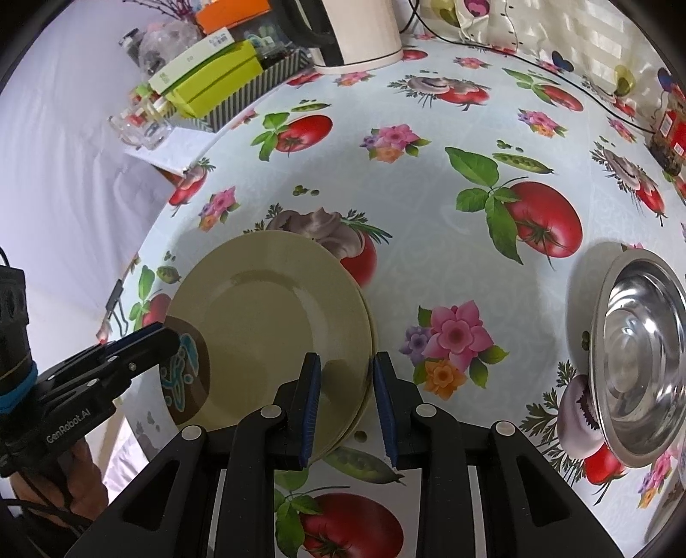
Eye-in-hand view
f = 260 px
What's the distance from my viewpoint to the spot at (282,78)?
about 336 mm
When you look at this photo, can you tell me which of the two, the spot at (374,409) or the spot at (385,295), is positioned farther away from the camera that took it?
the spot at (385,295)
Let me know the depth of the spot at (150,421).
about 178 mm
Any idea how far the spot at (246,376) is from the spot at (426,185)?
about 180 mm
810 mm: is the spot at (265,95) farther than that from the camera?
no
Of the two, the spot at (426,185) and the spot at (246,376), which is closest to the camera?
the spot at (246,376)
